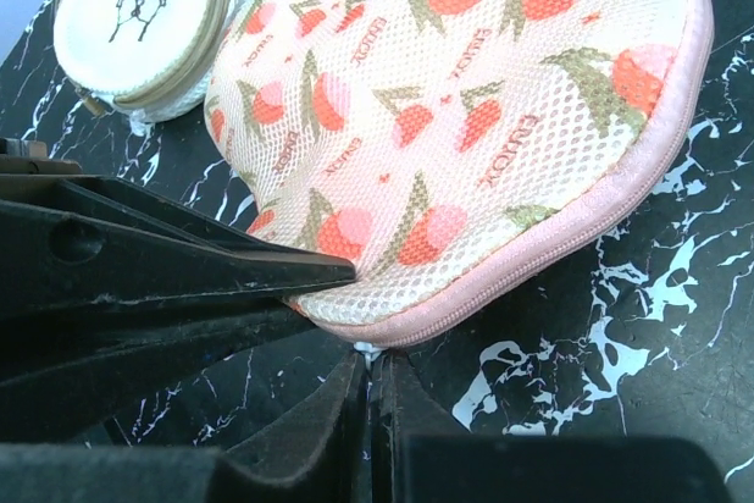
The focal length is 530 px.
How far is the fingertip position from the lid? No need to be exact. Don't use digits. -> thirty-seven centimetres
